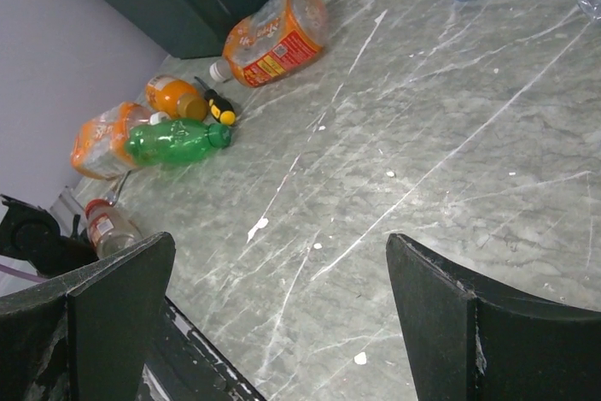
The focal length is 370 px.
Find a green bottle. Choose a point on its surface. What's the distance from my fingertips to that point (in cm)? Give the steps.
Where the fingertips would meet: pixel (280, 241), depth ≈ 14.9 cm
Green bottle: pixel (171, 142), depth ≈ 50.0 cm
Ahead = object depth − fingertip depth = 50.0 − 14.9 = 35.1 cm
Right of the fingertips ≈ -16.1 cm
Down from the fingertips ≈ -8.9 cm
Straight-line distance = √(ahead² + right² + down²) = √(35.1² + (-16.1)² + (-8.9)²) = 39.6 cm
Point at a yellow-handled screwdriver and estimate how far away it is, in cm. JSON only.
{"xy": [220, 108], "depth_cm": 50.7}
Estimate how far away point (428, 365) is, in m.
0.104
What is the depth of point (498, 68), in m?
0.329
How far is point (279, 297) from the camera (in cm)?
34.6
